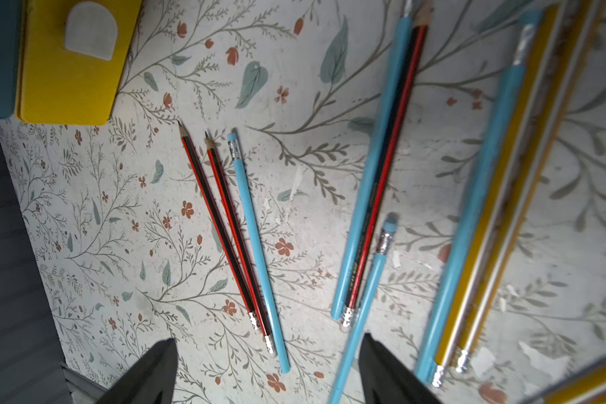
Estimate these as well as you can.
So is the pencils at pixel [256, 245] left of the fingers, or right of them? Left.
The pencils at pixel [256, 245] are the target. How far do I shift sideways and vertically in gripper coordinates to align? Left 0.013 meters, down 0.023 meters.
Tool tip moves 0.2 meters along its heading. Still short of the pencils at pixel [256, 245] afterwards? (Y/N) N.
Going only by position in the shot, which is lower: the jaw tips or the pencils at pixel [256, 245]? The jaw tips.
